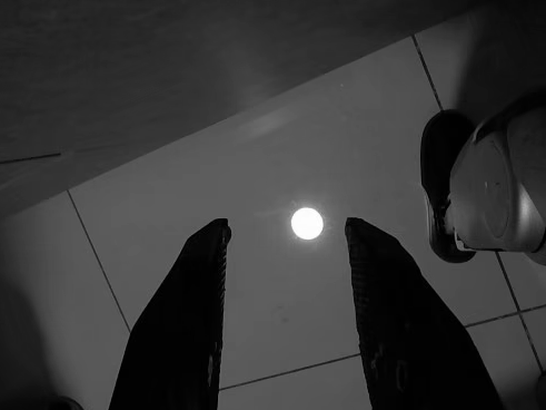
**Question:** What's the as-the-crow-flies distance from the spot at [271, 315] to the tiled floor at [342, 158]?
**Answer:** 10.6 inches.

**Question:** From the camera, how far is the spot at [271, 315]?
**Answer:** 27.6 inches.

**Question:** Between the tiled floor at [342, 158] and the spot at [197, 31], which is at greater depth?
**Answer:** The tiled floor at [342, 158].

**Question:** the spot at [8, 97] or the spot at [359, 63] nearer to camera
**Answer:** The spot at [8, 97].

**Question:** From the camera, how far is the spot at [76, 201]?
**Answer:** 28.6 inches.

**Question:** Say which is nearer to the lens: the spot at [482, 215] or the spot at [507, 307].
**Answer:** The spot at [482, 215].

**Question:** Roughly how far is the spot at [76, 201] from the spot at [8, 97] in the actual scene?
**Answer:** 23.2 inches.

